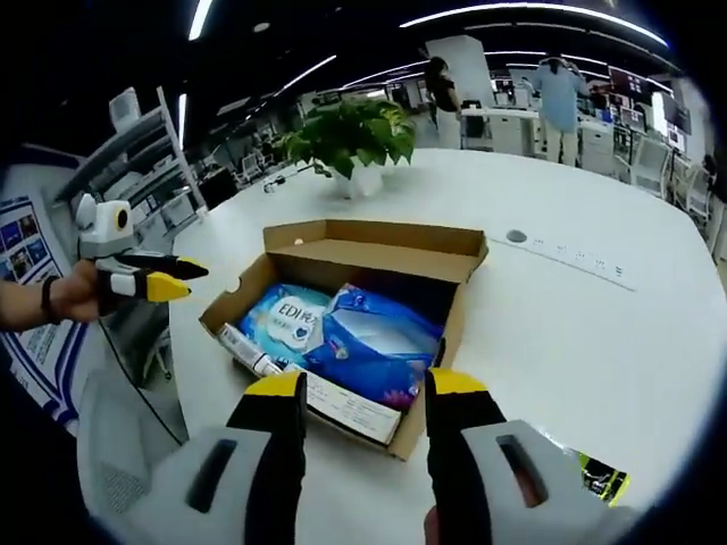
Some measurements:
[INFO] depth to the point at x=520, y=141 (cm): 206
[INFO] the point at x=459, y=345 depth (from camera) (cm): 24
[INFO] depth of the point at x=358, y=284 (cm): 28
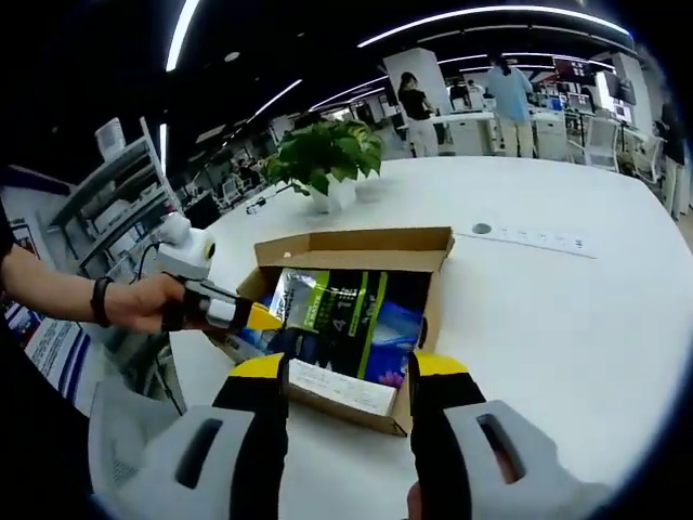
[INFO] depth to the point at x=329, y=127 (cm): 57
[INFO] the point at x=386, y=340 depth (from camera) (cm): 21
[INFO] depth of the point at x=367, y=273 (cm): 26
